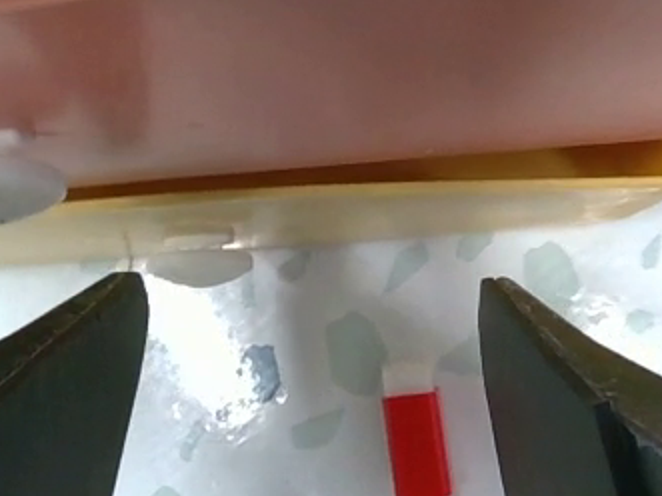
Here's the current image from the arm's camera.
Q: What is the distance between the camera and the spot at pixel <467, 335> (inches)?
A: 7.5 in
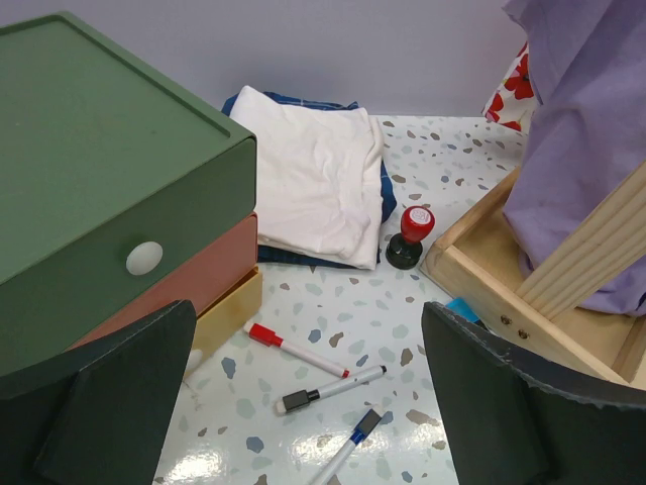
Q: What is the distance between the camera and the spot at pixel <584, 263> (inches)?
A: 13.0 in
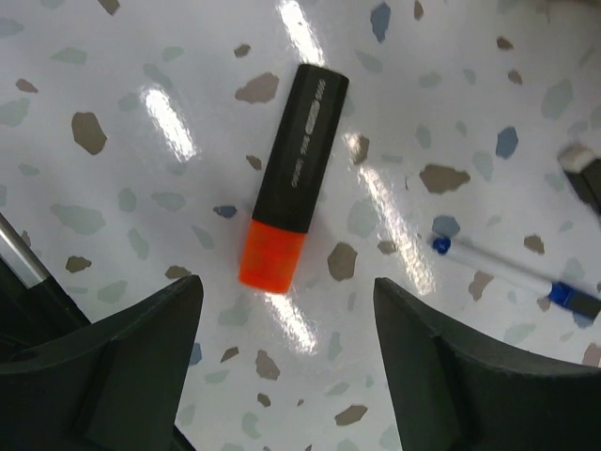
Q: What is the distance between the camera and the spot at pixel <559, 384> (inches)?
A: 1.7 in
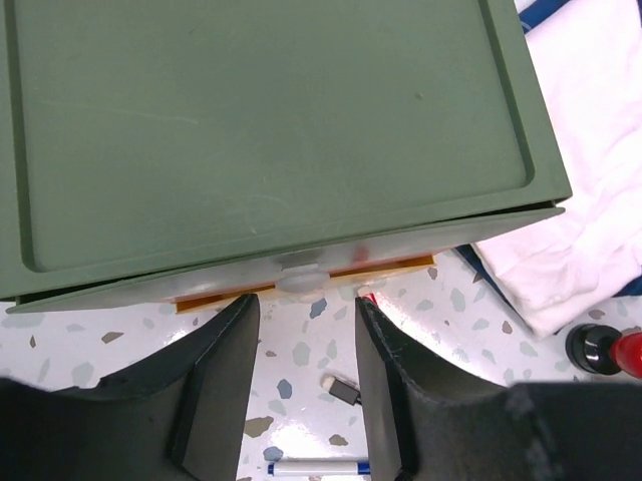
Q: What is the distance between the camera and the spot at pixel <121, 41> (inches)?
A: 5.2 in
